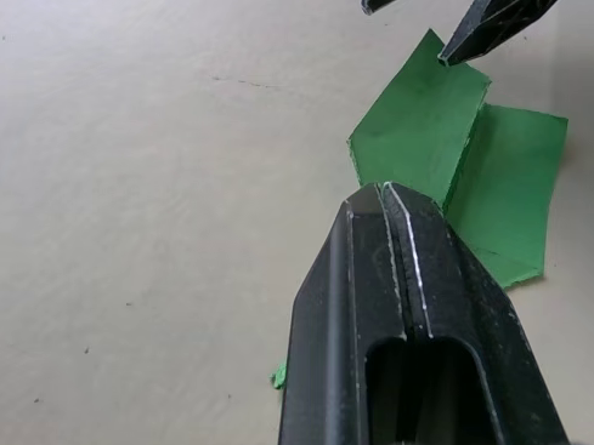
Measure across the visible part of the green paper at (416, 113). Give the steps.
Actual size ≈ 4.0 cm
Endpoints: (376, 100), (471, 132)
Size in the image = √((471 − 376)² + (132 − 100)²) = 100 px
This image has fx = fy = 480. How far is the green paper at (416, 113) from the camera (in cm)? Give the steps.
Distance from the camera = focal length × actual size ÷ size in the image = 480 × 4.0 ÷ 100 = 19.2 cm
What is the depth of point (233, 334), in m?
0.144
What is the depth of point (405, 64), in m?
0.206
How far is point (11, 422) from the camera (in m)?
0.121
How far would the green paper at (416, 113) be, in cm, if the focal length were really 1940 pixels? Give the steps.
Distance from the camera = focal length × actual size ÷ size in the image = 1940 × 4.0 ÷ 100 = 77.6 cm
